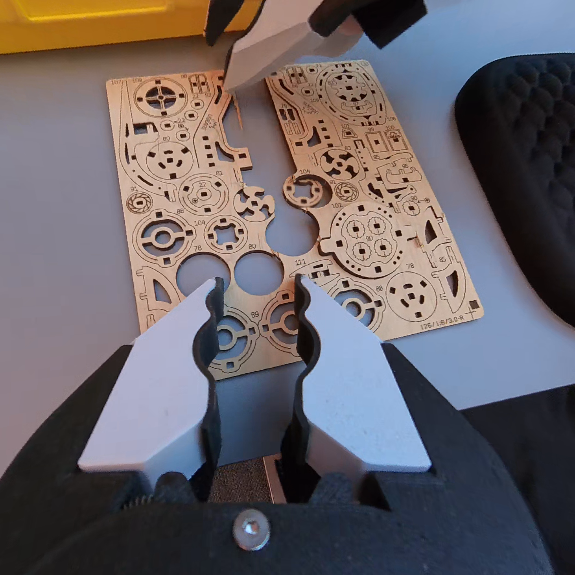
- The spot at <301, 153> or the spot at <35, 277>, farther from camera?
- The farther one is the spot at <301, 153>.
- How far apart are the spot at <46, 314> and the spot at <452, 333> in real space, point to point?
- The distance is about 0.195m.
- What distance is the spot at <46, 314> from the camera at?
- The depth is 0.135m.
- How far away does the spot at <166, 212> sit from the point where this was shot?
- Estimated at 0.162m.
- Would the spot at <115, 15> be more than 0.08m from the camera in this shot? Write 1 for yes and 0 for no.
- 1
